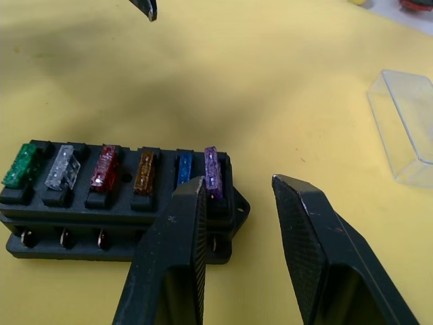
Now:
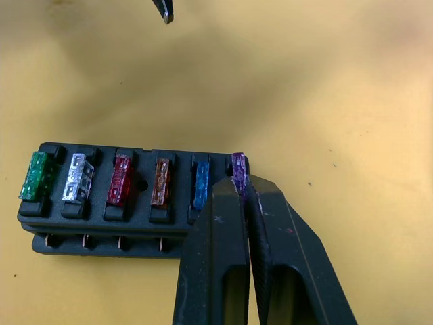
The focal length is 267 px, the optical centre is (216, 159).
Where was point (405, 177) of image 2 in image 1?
[364, 166]
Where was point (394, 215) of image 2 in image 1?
[363, 198]
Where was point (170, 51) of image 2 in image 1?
[141, 87]
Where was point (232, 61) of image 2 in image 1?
[197, 91]
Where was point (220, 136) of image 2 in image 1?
[195, 148]
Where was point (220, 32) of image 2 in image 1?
[184, 71]
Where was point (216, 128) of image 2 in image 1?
[190, 142]
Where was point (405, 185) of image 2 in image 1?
[366, 173]
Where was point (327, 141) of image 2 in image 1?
[291, 144]
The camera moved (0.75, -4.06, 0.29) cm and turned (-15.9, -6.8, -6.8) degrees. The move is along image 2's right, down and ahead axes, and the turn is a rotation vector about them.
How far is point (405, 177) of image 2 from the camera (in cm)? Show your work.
In image 1: (364, 166)
Lens distortion: small
Corrected for the turn = (364, 166) rotated by (15.9, 6.8, 6.8) degrees = (415, 110)
Disparity in y = 110 - 177 = -67 px
Pixels from centre = 110 - 159 = -49 px
Depth = (focal length · move down - pixels from centre · move ahead) / disparity = (267 · (-4.06) - (-49) · 0.29) / (-67) = (-1084.02 - (-14.21)) / (-67) = -1069.81 / (-67) = 16.0 cm
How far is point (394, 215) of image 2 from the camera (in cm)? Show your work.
In image 1: (363, 198)
Lens distortion: small
Corrected for the turn = (363, 198) rotated by (15.9, 6.8, 6.8) degrees = (404, 144)
Disparity in y = 144 - 215 = -71 px
Pixels from centre = 144 - 159 = -15 px
Depth = (focal length · move down - pixels from centre · move ahead) / disparity = (267 · (-4.06) - (-15) · 0.29) / (-71) = (-1084.02 - (-4.35)) / (-71) = -1079.67 / (-71) = 15.2 cm
